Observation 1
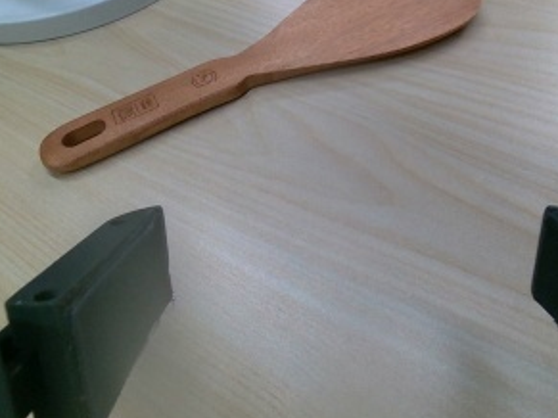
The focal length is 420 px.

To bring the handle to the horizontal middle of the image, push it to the right.
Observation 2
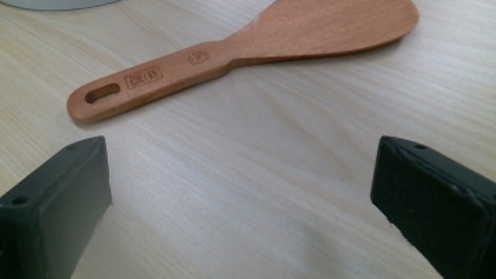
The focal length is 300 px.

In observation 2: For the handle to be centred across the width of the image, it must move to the right.
